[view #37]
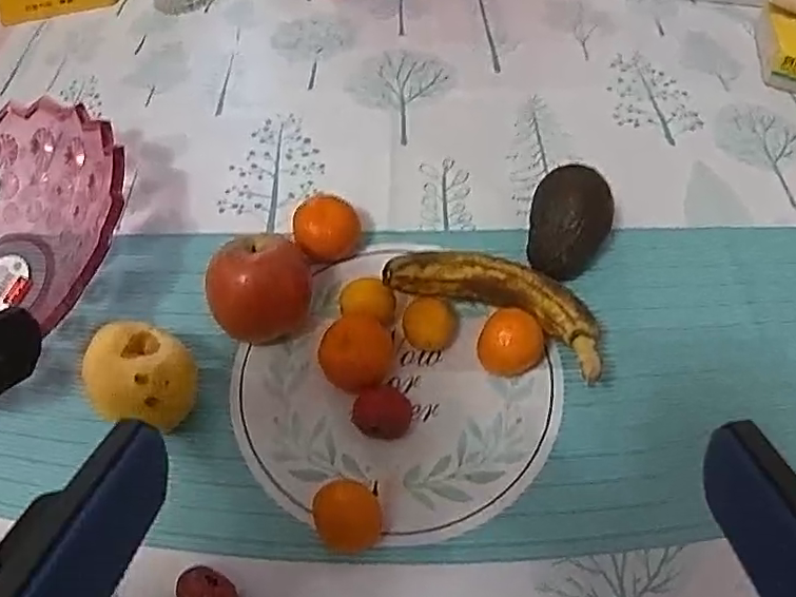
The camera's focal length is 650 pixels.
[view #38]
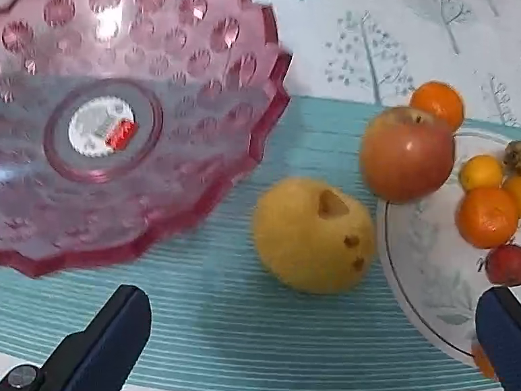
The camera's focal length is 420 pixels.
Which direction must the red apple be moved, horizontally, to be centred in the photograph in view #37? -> right
